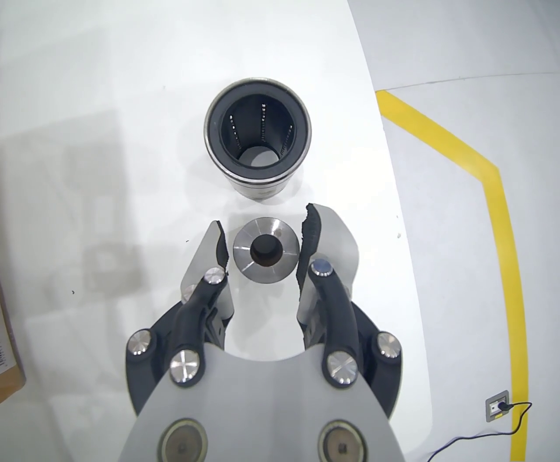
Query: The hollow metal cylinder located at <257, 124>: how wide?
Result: 5.1 centimetres
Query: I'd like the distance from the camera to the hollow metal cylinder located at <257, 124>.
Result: 12.8 centimetres
